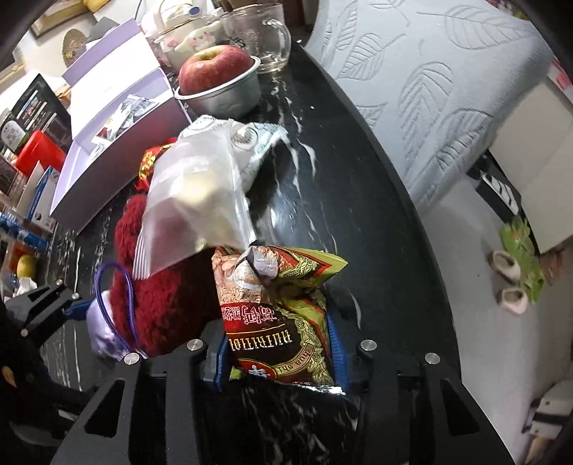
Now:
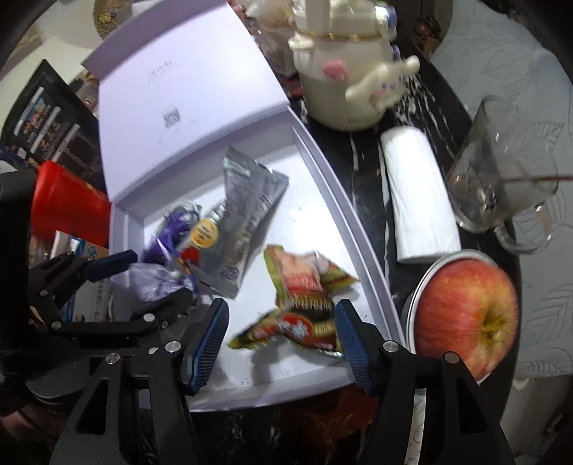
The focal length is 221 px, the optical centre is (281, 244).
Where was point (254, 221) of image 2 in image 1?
[136, 112]
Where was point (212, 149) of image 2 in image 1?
[124, 98]
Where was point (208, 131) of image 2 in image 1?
[122, 89]
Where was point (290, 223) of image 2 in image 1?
hidden
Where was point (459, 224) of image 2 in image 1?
hidden
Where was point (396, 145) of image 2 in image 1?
hidden
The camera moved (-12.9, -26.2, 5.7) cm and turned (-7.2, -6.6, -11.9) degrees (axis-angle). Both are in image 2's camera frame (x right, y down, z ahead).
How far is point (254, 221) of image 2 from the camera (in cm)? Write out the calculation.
Same point in image 1: (136, 112)
Lens distortion: too large to triangulate
Depth by eye ≈ 18.0 cm
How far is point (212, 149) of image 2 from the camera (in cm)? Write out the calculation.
Same point in image 1: (124, 98)
Lens distortion: too large to triangulate
Depth by eye ≈ 19.3 cm
